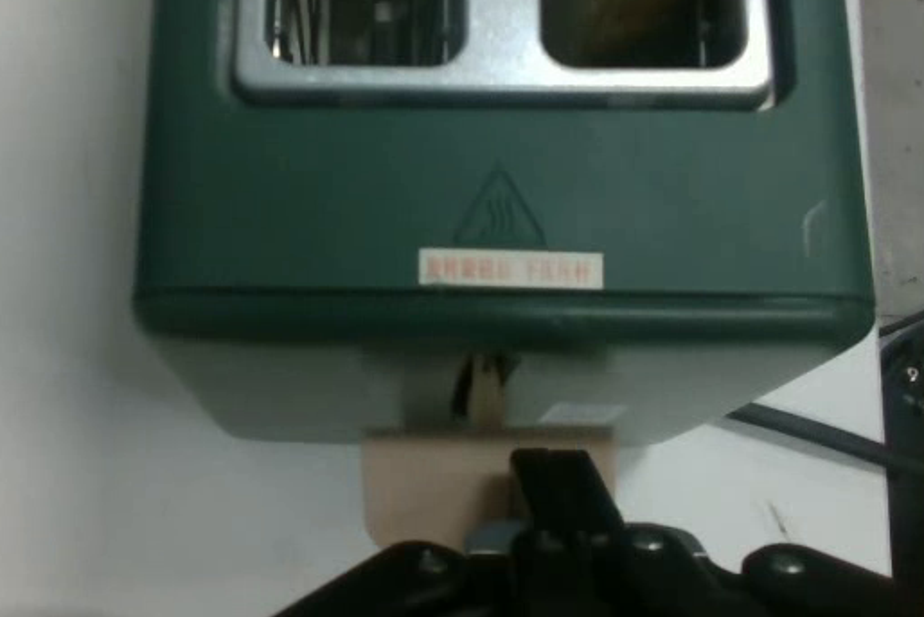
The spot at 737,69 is 0.17 metres above the table.
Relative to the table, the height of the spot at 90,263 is 0.00 metres.
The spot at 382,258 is 0.16 metres above the table.
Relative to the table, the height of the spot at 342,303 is 0.16 metres.
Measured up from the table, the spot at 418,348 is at 0.15 metres.
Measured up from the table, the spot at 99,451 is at 0.00 metres.
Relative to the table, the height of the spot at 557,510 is 0.18 metres.
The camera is 0.33 metres above the table.
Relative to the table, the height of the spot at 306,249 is 0.16 metres.
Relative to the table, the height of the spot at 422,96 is 0.16 metres.
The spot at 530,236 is 0.16 metres above the table.
